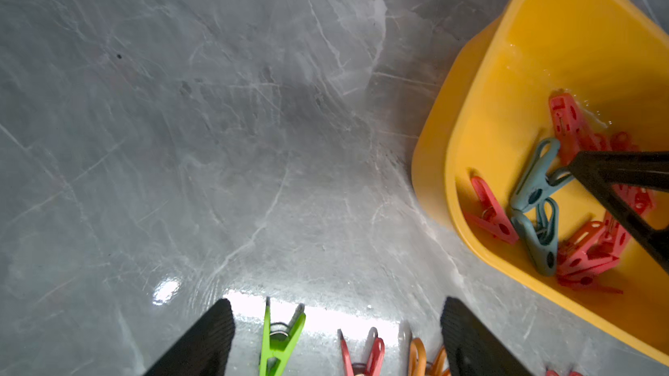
Q1. If a push sent the grey-blue clothespin at <538, 184> sliding toward the green clothespin at <279, 341>, which direction would it head from the camera's viewpoint, left or right?
A1. left

Q2. To carry the green clothespin at <279, 341> over to the red clothespin at <495, 221>, should the arm head toward the right side of the frame?
A2. yes

Q3. With pixel x growing to the right, is the red clothespin at <495, 221>'s x-coordinate larger or smaller than the gripper's in the camera image?
A3. larger

Q4. If a tool sits on the right side of the grey-blue clothespin at <538, 184> in the camera's view and pushes it sideways, will the grey-blue clothespin at <538, 184> move away from the gripper?
A4. no

Q5. With image rows numbered from the top starting at zero, is the row number of the green clothespin at <279, 341> smaller than that of the red clothespin at <495, 221>?
A5. no

